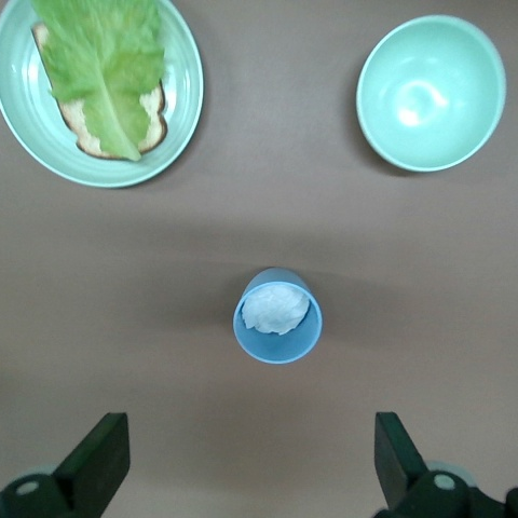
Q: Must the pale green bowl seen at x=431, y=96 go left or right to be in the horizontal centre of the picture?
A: Left.
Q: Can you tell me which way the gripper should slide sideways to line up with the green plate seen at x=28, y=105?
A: Left.
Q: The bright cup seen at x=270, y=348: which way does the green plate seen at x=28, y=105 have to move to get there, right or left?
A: Right.
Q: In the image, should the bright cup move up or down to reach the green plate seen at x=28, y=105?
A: Up.
